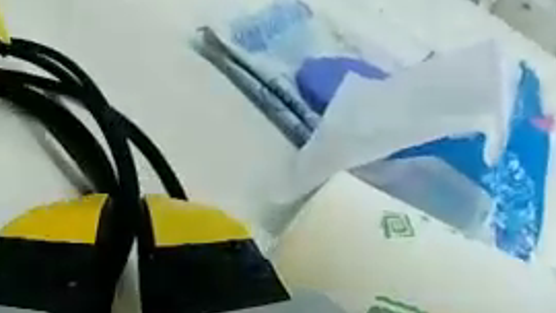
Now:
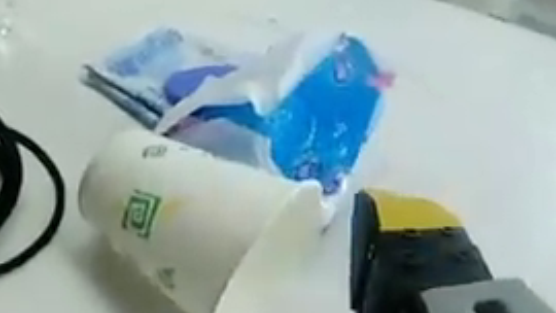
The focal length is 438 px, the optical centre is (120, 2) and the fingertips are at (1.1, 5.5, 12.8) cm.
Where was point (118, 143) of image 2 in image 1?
[341, 202]
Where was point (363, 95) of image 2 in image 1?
[535, 140]
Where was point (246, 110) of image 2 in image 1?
[461, 149]
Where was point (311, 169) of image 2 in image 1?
[498, 235]
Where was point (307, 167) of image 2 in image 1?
[494, 231]
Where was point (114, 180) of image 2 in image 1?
[337, 264]
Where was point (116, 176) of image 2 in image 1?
[342, 257]
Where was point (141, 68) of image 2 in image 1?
[268, 44]
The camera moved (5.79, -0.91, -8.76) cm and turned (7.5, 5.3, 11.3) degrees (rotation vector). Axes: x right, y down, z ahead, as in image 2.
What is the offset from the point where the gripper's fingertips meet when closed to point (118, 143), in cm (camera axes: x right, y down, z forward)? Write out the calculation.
In image 1: (341, 202)
Lens distortion: too large to triangulate
Estimated depth ~ 17.9 cm
Right of the camera = (x - centre x) * depth / focal length = (118 - 120) * 17.9 / 438 = -0.1 cm
Down from the camera = (y - centre y) * depth / focal length = (143 - 2) * 17.9 / 438 = 5.8 cm
From the fingertips = (right, down, depth) - fingertips = (-0.1, 5.8, 17.9) - (1.1, 5.5, 12.8) = (-1.2, 0.3, 5.1) cm
Between the fingers? no
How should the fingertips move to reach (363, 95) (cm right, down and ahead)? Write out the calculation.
In image 1: (535, 140)
Lens distortion: too large to triangulate
Estimated depth ~ 23.1 cm
Right of the camera ~ 14.6 cm
Down from the camera ~ 5.6 cm
From the fingertips = (right, down, depth) - fingertips = (14.6, 5.6, 23.1) - (1.1, 5.5, 12.8) = (13.5, 0.1, 10.3) cm
Between the fingers? no
